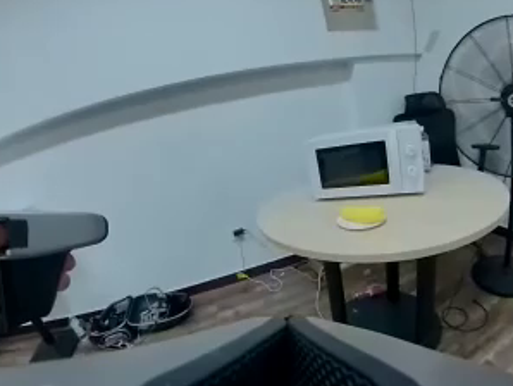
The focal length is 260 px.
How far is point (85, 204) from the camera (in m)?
1.536
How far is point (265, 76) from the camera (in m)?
1.724
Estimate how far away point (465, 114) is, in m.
1.208
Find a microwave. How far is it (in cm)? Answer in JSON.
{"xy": [384, 161], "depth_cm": 91.2}
